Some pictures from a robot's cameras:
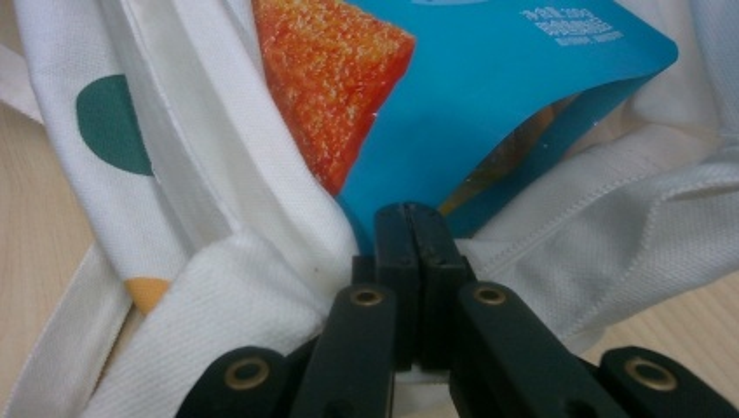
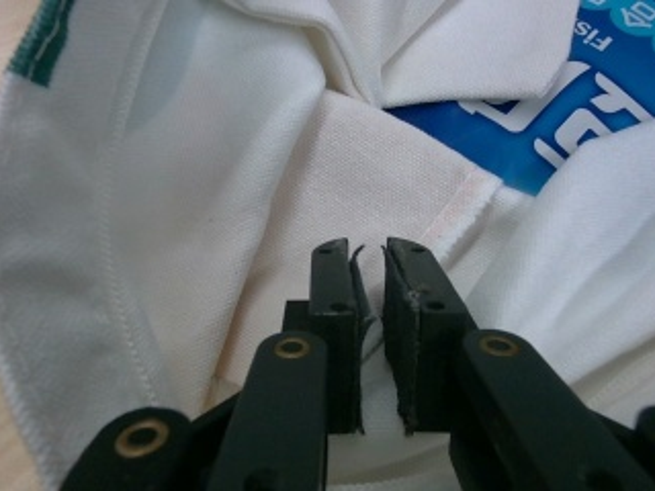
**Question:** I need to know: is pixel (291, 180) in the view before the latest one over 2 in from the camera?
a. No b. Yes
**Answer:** b.

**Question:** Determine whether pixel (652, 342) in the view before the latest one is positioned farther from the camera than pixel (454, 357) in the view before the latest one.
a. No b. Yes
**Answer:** b.

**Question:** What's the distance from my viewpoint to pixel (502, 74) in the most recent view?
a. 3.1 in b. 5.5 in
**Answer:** b.

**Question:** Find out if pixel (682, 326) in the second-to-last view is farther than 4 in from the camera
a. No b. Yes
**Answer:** b.

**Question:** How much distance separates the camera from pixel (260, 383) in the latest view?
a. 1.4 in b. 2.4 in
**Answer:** b.

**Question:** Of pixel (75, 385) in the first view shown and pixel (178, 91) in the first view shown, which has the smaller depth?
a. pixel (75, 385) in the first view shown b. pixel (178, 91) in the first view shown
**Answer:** b.

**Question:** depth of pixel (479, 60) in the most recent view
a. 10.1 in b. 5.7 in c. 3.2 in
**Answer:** b.

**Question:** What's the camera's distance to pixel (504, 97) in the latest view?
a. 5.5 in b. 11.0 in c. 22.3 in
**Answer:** a.

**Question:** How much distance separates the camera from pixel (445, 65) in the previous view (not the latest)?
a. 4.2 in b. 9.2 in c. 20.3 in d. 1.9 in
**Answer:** a.

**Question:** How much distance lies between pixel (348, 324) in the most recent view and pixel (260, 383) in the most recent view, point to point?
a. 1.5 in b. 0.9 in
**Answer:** b.

